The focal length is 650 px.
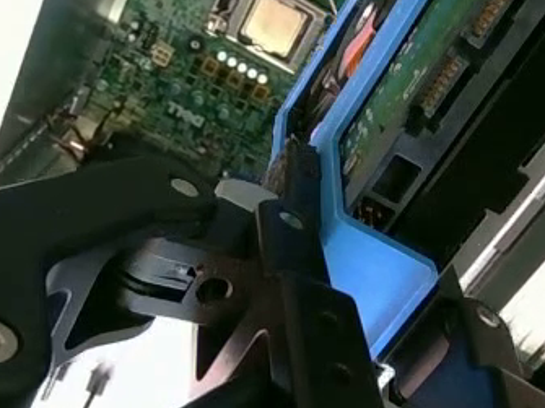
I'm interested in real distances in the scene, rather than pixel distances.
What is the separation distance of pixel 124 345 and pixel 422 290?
1.555ft

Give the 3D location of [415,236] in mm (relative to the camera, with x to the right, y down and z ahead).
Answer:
(30, 7, 136)

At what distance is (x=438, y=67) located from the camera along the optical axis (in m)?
0.12

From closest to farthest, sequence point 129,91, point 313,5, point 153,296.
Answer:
1. point 153,296
2. point 313,5
3. point 129,91

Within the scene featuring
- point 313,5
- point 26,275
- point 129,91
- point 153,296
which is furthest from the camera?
point 129,91

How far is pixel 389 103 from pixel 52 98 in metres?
0.30

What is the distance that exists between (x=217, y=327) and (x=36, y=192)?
3.6 cm

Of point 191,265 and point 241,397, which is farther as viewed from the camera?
point 191,265

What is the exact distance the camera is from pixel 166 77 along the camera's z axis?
436mm

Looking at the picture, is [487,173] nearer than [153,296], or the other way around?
[153,296]

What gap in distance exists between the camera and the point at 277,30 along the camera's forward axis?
0.42 m

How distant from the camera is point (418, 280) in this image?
12.6cm

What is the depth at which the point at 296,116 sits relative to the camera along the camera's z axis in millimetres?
221

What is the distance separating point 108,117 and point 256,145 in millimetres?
103

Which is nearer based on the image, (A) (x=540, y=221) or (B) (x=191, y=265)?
(B) (x=191, y=265)

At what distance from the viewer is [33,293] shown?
76 millimetres

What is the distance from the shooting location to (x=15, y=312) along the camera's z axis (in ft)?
0.24

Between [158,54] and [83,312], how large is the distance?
1.138ft

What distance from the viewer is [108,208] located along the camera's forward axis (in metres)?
0.10

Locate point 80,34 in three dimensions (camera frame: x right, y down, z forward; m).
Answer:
(-0.111, -0.098, 0.388)

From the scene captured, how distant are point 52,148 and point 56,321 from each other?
1.106 feet

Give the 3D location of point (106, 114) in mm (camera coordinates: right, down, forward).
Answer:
(-113, -60, 452)

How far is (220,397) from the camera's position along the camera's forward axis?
79 mm
